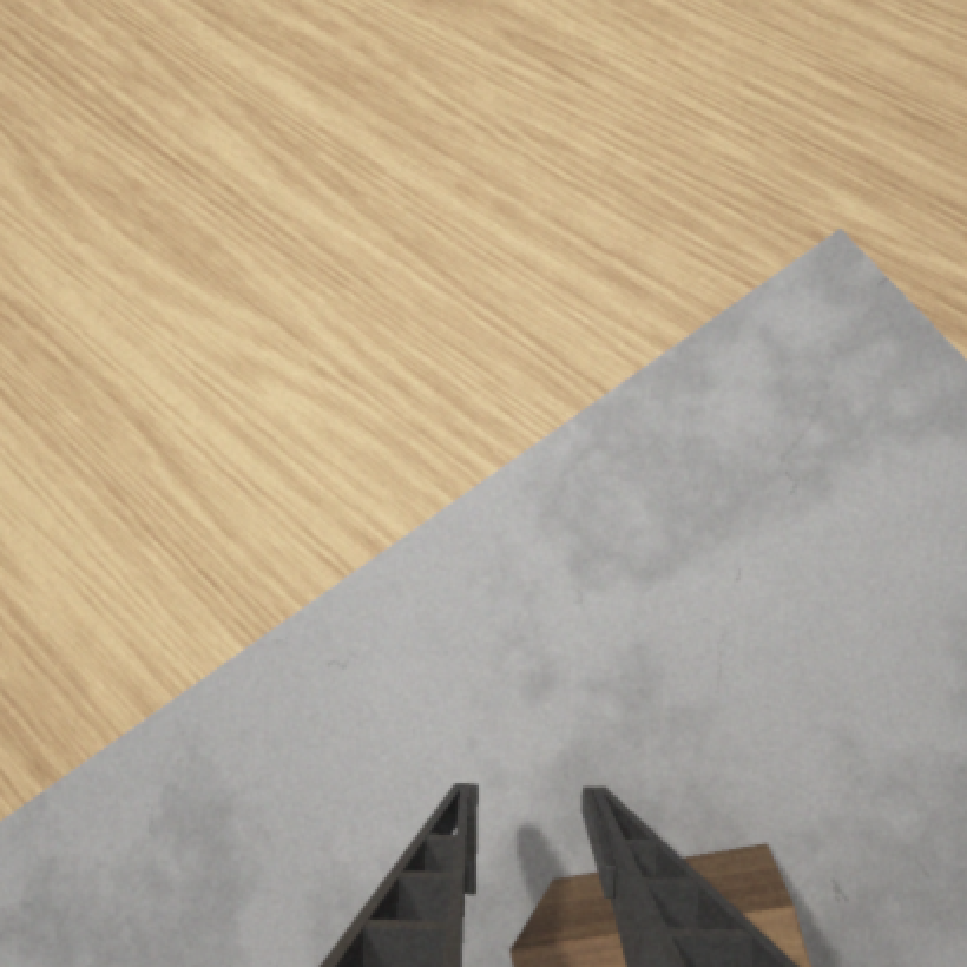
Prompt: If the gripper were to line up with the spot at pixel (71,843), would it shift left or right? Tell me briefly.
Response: The answer is left.

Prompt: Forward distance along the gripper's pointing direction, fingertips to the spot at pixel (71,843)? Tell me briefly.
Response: The spot at pixel (71,843) is 0.049 m ahead.

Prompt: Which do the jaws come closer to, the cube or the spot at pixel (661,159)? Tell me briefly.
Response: Should be the cube.

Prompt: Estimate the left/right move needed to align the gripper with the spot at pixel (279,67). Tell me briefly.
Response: Estimate: 0.071 m to the left.

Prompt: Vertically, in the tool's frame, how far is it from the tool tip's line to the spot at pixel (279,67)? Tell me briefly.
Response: Nudge it 0.184 m up.

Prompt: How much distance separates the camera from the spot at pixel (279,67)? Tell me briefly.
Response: Maybe 0.246 m.

